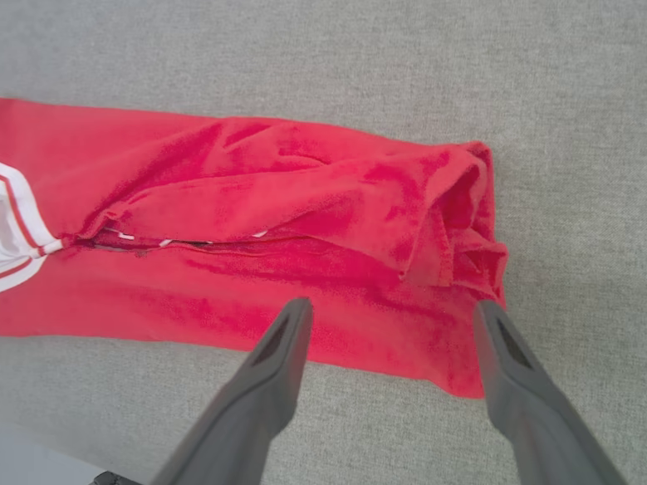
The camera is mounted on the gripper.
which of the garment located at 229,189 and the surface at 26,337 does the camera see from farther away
The surface at 26,337, it's more distant.

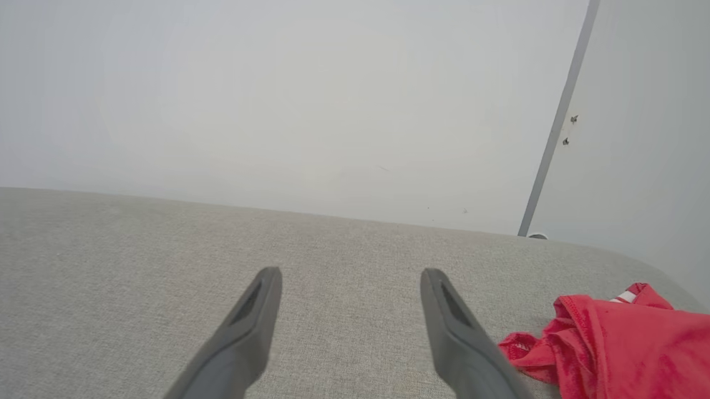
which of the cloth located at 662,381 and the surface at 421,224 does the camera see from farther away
The surface at 421,224, it's more distant.

